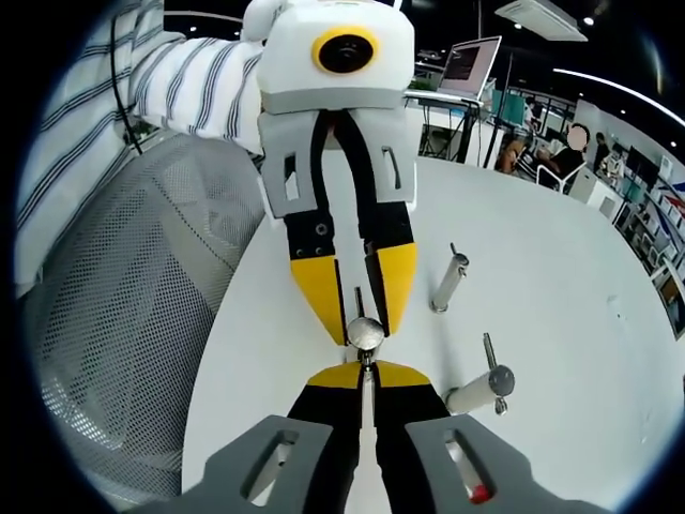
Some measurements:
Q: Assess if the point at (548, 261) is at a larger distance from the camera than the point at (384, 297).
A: yes
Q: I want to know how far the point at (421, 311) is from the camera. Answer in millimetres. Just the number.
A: 201
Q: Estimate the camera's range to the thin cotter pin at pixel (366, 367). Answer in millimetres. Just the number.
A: 106
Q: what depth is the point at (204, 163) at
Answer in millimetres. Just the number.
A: 227
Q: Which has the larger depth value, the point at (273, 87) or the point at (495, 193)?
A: point at (495, 193)
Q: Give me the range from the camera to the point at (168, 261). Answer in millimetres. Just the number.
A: 179
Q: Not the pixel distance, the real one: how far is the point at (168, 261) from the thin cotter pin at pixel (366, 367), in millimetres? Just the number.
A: 222
